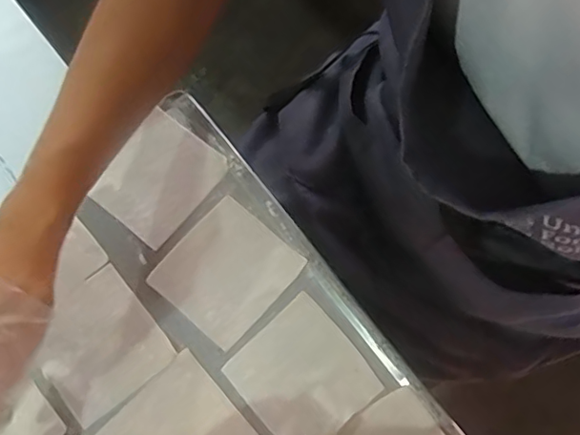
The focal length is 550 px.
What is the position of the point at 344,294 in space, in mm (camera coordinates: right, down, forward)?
(37, 52, 372)

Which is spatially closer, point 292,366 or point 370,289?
point 292,366

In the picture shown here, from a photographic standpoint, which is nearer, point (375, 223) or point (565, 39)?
point (565, 39)

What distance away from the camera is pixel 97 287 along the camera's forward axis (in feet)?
1.254

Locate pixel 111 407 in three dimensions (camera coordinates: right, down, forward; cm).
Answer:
(-11.8, 12.5, 36.1)

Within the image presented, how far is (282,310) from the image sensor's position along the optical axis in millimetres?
372

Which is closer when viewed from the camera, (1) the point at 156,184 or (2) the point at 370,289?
(1) the point at 156,184

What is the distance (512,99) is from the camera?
284 mm

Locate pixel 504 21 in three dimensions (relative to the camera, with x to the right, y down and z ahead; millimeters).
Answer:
(102, -94, 259)

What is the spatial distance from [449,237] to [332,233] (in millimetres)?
111

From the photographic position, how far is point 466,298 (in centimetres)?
43.7

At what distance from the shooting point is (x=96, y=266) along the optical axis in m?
0.387

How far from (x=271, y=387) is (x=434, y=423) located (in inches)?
4.20

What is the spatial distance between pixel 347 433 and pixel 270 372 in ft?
0.205

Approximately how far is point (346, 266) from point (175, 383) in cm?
18.0

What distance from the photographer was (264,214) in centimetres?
38.7

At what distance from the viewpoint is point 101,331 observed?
374mm

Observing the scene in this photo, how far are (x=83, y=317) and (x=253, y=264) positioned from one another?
0.121 m

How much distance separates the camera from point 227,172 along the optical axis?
396 millimetres

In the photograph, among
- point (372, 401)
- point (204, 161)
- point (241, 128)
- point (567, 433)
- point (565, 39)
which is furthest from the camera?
point (241, 128)

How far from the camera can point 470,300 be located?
0.438m

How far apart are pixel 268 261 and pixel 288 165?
14.4cm

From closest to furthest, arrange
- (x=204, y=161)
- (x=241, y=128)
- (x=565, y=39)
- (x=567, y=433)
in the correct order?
(x=565, y=39) → (x=204, y=161) → (x=567, y=433) → (x=241, y=128)
